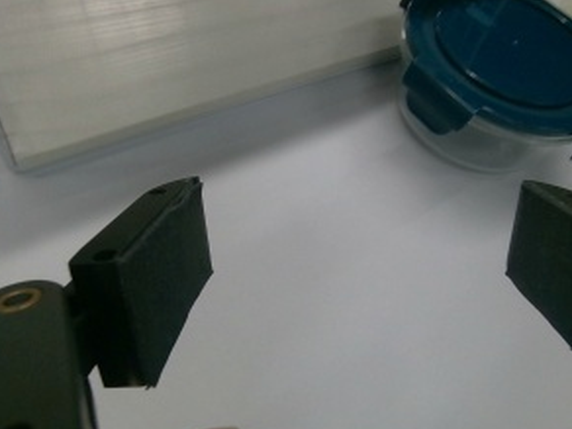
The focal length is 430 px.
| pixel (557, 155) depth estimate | 0.312 m |
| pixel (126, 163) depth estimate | 0.264 m |
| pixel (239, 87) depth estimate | 0.291 m |
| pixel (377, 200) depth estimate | 0.273 m |
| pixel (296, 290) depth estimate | 0.234 m |
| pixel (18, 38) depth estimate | 0.288 m |
